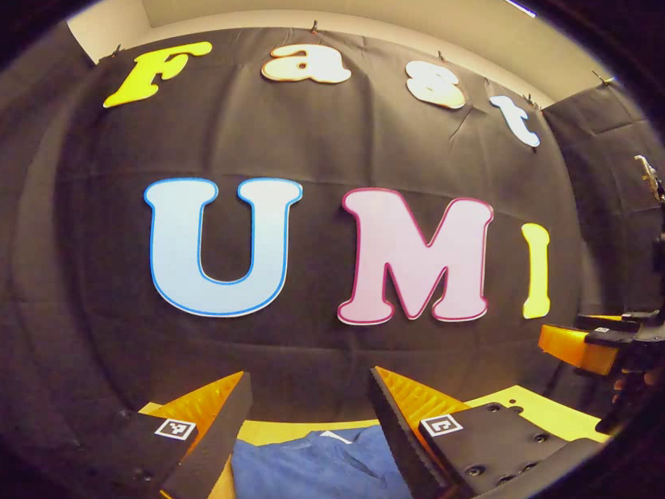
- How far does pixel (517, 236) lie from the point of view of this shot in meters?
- about 0.558 metres
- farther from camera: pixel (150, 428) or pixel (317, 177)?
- pixel (317, 177)
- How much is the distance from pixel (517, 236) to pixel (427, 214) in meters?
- about 0.307 metres
